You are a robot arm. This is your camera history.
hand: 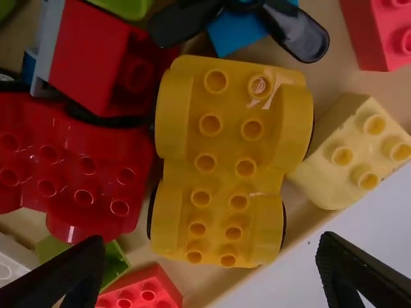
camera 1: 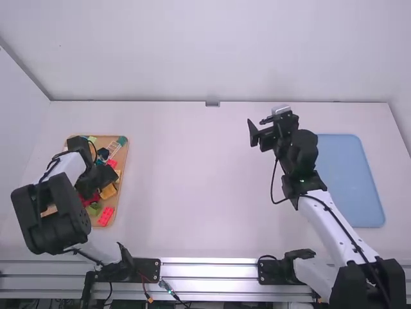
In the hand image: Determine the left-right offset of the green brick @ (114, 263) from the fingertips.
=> 0.054 m left.
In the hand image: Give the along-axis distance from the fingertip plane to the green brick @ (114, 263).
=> About 0.027 m.
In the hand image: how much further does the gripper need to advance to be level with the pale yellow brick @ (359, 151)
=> About 0.021 m.
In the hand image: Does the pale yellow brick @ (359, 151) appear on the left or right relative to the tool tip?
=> Right.
